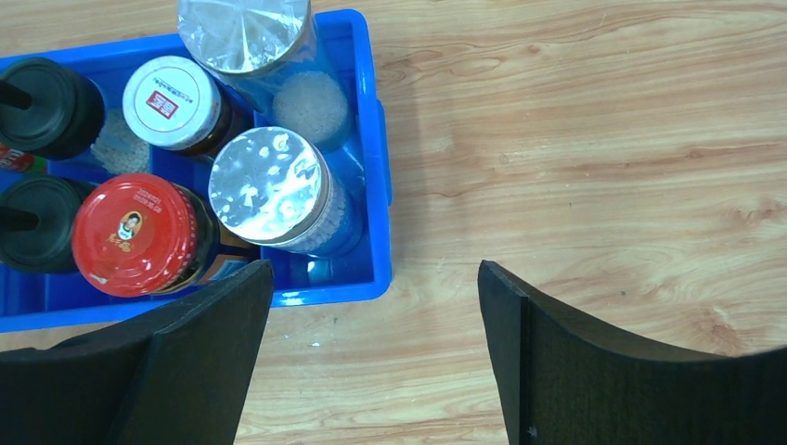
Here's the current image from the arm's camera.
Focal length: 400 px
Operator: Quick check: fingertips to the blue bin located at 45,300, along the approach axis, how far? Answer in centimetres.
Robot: 6.1 centimetres.
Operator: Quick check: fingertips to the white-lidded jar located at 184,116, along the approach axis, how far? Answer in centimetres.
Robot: 13.5 centimetres.
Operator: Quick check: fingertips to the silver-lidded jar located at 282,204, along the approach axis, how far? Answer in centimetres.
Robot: 4.7 centimetres.
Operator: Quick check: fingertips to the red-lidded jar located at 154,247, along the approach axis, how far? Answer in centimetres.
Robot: 3.9 centimetres.
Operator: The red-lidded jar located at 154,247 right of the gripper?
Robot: No.
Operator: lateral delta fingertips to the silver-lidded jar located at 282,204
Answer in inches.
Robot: Left: 1.8 inches.
